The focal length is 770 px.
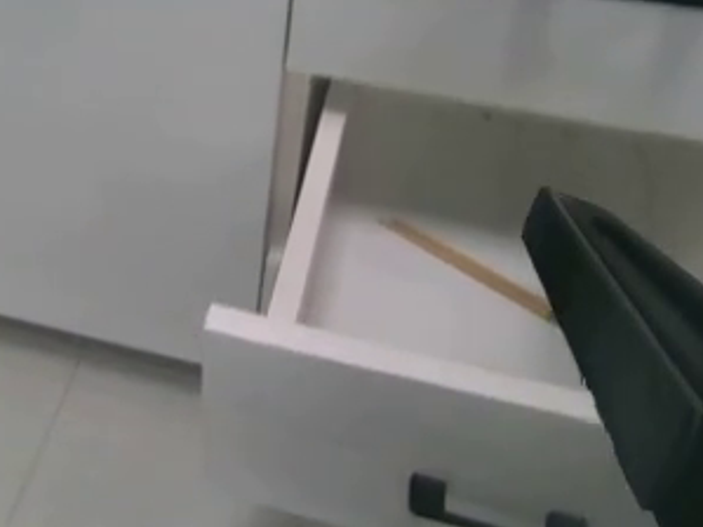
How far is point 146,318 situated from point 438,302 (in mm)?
330

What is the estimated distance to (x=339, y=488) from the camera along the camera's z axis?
508 millimetres

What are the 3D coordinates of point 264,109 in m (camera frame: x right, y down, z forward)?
(-0.067, -0.117, 0.581)

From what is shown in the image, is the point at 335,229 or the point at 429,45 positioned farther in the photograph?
the point at 335,229

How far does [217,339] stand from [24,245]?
439mm

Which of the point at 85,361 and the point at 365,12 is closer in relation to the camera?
the point at 365,12

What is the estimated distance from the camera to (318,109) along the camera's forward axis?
609 millimetres

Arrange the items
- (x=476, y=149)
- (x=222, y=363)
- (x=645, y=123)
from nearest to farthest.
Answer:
(x=222, y=363)
(x=645, y=123)
(x=476, y=149)

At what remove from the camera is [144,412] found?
0.94m

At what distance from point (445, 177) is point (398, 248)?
100 millimetres

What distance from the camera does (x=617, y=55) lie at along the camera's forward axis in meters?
0.52

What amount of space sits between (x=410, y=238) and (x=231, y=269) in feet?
0.56

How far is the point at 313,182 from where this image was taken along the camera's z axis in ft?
1.79

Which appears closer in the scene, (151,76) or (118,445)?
(151,76)

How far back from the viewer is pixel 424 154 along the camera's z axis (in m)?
0.77

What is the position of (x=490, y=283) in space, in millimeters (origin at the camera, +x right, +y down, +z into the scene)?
(114, 17, 695)

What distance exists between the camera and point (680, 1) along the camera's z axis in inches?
18.89

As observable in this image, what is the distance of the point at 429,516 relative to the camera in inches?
19.41

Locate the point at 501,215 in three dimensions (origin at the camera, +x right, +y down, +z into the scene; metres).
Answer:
(0.131, -0.044, 0.735)

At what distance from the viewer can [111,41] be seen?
0.55m

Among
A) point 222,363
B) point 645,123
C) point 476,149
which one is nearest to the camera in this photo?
point 222,363

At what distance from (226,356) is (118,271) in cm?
38.7

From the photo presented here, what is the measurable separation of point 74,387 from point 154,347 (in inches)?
6.32
